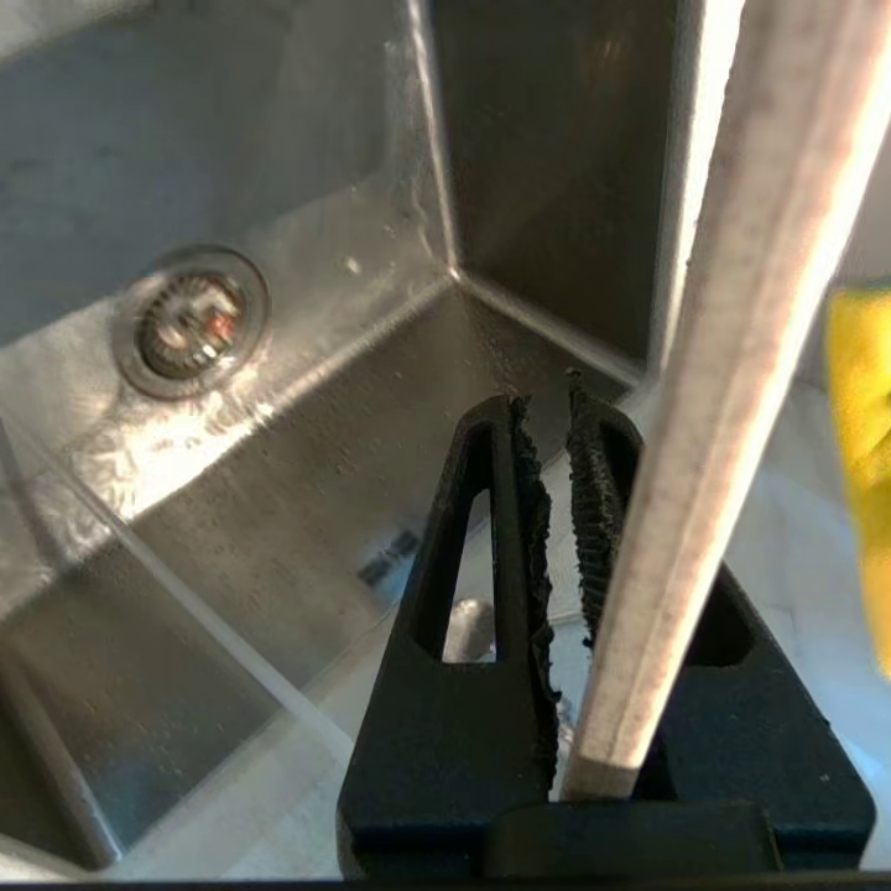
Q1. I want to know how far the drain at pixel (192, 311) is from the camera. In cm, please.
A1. 54.5 cm.

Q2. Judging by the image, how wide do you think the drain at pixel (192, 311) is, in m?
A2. 0.114 m.

